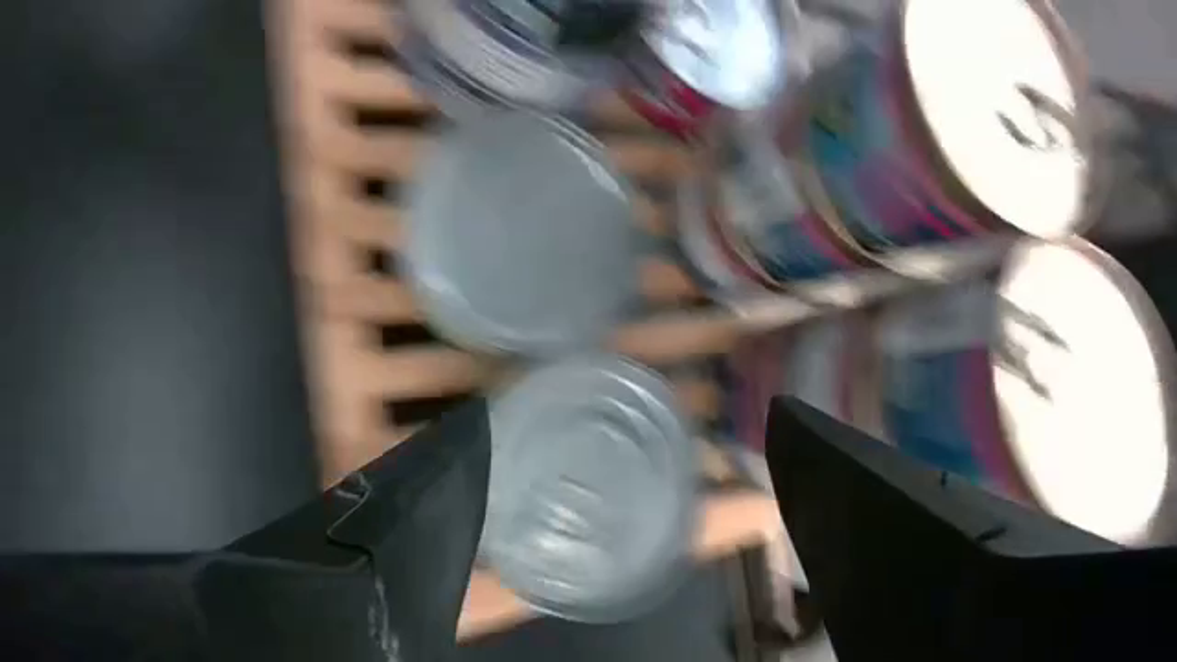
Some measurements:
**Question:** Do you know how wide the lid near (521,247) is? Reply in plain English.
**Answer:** My estimate is 8.0 centimetres.

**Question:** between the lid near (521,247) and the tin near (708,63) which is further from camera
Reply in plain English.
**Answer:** The tin is deeper.

